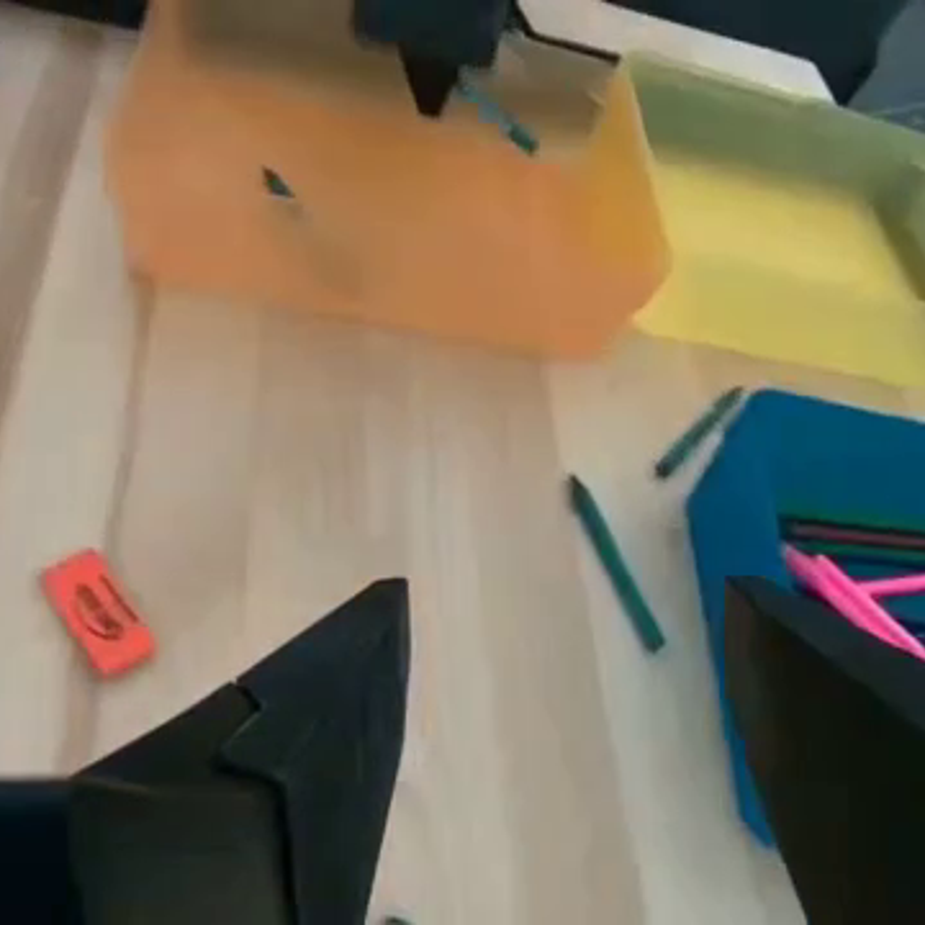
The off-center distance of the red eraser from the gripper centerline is 0.142 m to the left.
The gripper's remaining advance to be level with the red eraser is 0.153 m.
